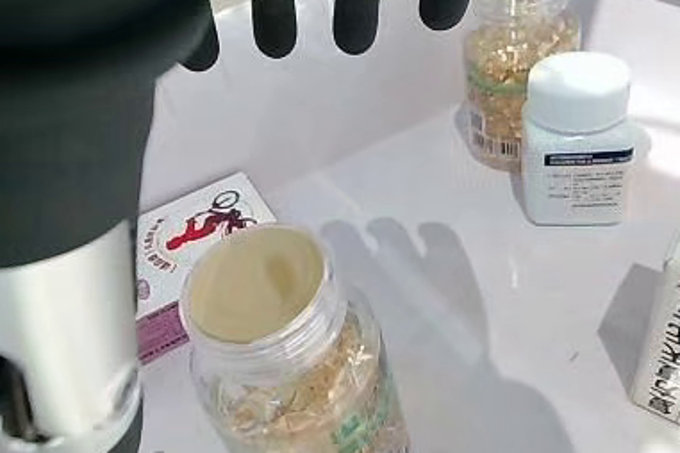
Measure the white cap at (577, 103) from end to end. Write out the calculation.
Real size ≈ 3.6 cm
Opposite edges: (577, 52), (577, 132)
Apparent size = 132 − 52 = 80 px
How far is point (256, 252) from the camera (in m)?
0.146
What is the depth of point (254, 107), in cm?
29.8
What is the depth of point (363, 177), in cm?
30.3
